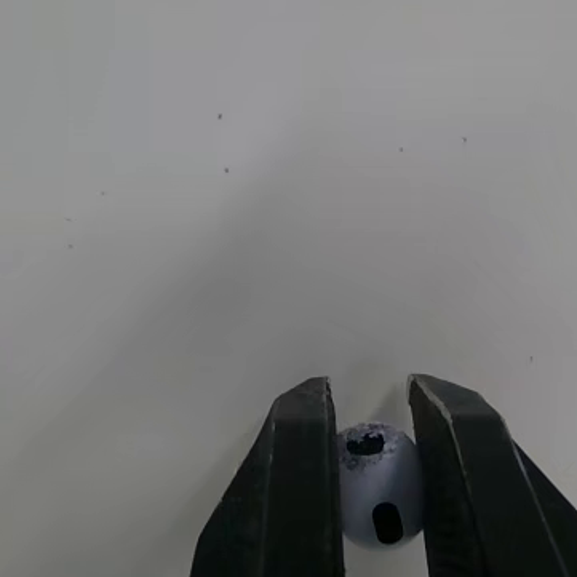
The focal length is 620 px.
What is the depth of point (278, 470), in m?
0.071
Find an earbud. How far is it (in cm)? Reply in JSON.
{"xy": [381, 470], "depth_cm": 8.7}
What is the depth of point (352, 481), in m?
0.087
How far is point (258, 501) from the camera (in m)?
0.069
